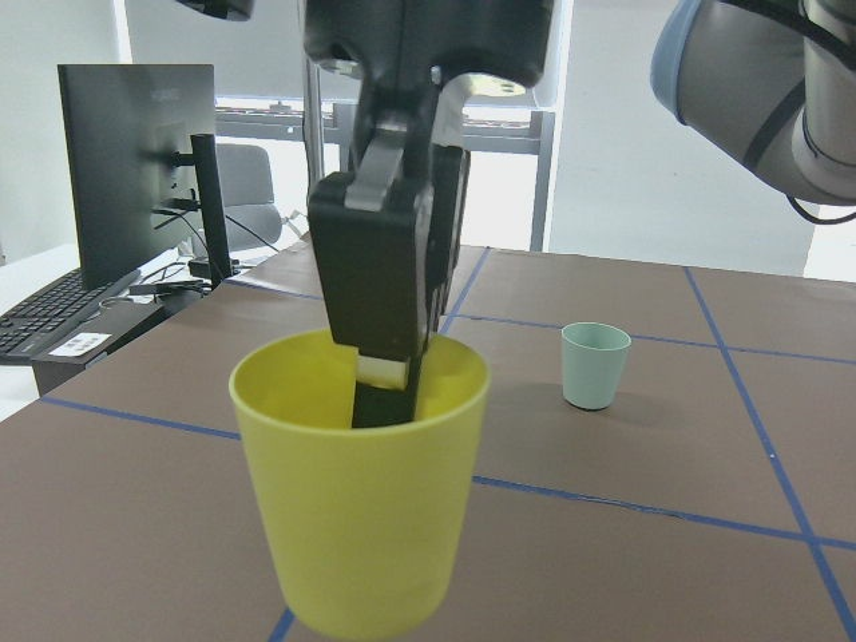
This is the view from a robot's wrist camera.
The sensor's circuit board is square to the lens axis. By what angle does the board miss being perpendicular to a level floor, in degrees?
23°.
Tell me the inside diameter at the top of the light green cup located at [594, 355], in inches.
2.6 inches.
